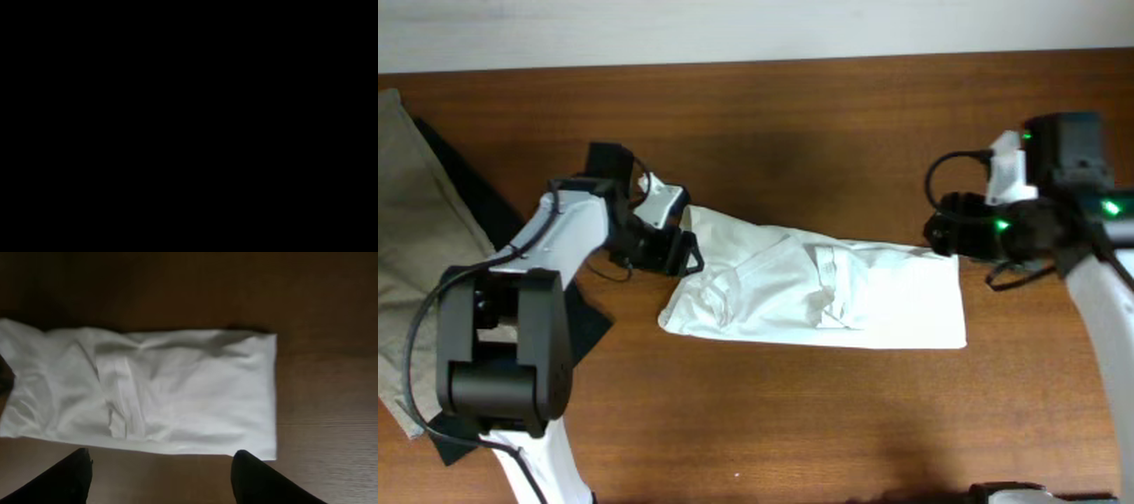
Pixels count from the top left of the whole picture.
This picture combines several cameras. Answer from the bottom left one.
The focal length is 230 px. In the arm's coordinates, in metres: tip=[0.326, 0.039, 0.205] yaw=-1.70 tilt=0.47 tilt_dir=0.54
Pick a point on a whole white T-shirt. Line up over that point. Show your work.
Whole white T-shirt: pixel (138, 395)
Where the gripper would land: (211, 394)
Error right in the image ≈ -0.103 m
Error up in the image ≈ -0.006 m
Image right, in the arm's axes = (cos(yaw), sin(yaw)) = (cos(-1.70), sin(-1.70)) = (-0.129, -0.992)
Image up, in the arm's axes = (-sin(yaw), cos(yaw)) = (0.992, -0.129)
Move = error right × image right + error up × image up = -0.103 × (-0.129, -0.992) + (-0.006) × (0.992, -0.129) = (0.007, 0.103) m
Goal = tip + move = (0.326, 0.039) + (0.007, 0.103) = (0.333, 0.142) m
Length of the move = √(0.007² + 0.103²) = 0.103 m
Lined up before the move (within 0.02 m)? 0.103 ≥ 0.02, so no
